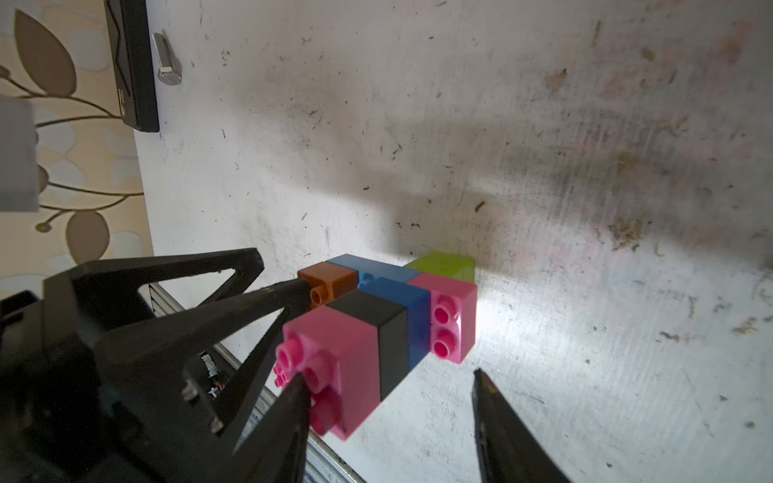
[request] How big is the sideways gap from the hand to the pink end brick seen at (452,294), and which way?
[reply] right 3cm
[request] In the approach direction, what's the distance between the fingertips and the lime green brick seen at (441,264)?
[reply] 8cm
[request] How far forward of the tool tip is the pink end brick seen at (452,294), along the tool axis?
[reply] 4cm
[request] how much do we shift the wrist sideways to center the fingers on the lime green brick seen at (441,264)
[reply] right 3cm
